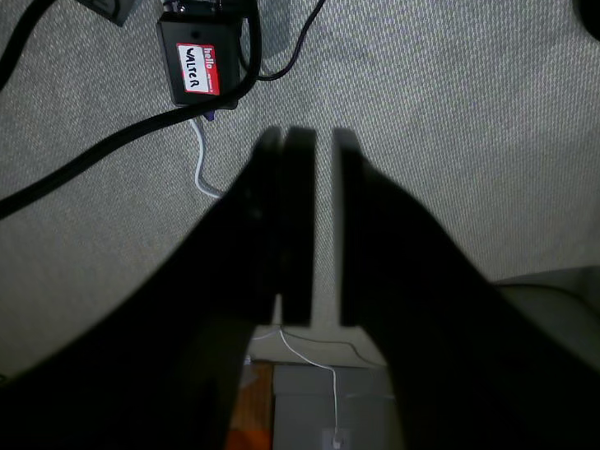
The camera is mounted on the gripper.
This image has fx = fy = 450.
Operator: I want the one farther from the camera, the surface at <512, 184> or the surface at <391, 55>.
A) the surface at <391, 55>
B) the surface at <512, 184>
Robot: B) the surface at <512, 184>
Operator: If you stretched a string from the surface at <391, 55> straight to the surface at <43, 118>, how long would it be?
A) 56.6cm
B) 29.5cm
C) 15.4cm
D) 8.0cm
Robot: A) 56.6cm
Operator: Need the closer of the surface at <294, 10> and the surface at <53, 85> to the camera.
A) the surface at <294, 10>
B) the surface at <53, 85>
Robot: A) the surface at <294, 10>
Operator: What's the distance to the surface at <377, 39> from the camera position?
A) 40.4cm
B) 26.8cm
C) 60.8cm
Robot: C) 60.8cm
